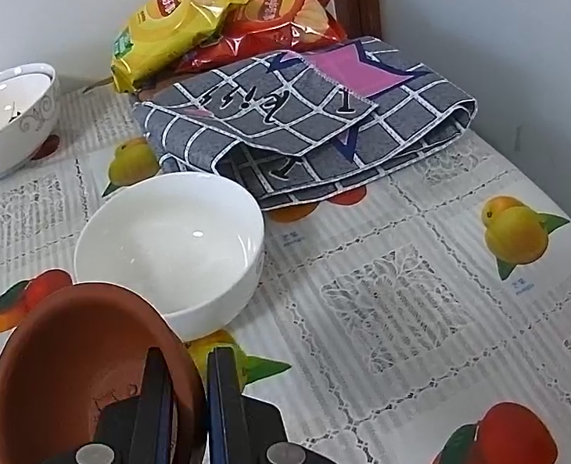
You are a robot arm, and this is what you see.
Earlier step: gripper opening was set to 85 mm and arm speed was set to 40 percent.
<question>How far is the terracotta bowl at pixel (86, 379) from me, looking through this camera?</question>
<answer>Estimated at 11.9cm.</answer>
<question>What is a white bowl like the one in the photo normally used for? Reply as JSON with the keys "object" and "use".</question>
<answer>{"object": "white bowl", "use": "holding or serving food"}</answer>
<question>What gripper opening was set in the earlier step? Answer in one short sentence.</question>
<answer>The gripper opening was set to 85 mm.</answer>
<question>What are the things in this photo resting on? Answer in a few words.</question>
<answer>A table with a fruit-print cover</answer>
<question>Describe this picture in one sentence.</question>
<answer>A gripper holds a reddish-brown bowl near a white bowl, with a folded grey checked cloth and shiny yellow and red packets farther back on a fruit-patterned table covering.</answer>
